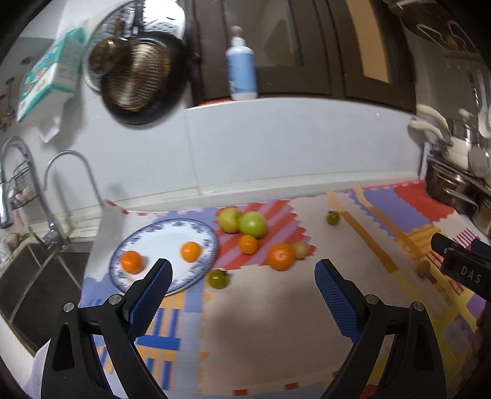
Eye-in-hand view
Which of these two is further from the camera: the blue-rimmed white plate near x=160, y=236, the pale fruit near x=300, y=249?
the blue-rimmed white plate
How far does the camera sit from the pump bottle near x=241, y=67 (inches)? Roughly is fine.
13 in
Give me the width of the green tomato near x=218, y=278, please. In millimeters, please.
32 mm
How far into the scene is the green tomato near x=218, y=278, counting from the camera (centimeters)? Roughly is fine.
24 cm
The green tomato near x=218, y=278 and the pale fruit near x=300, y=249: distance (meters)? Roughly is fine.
0.13 m
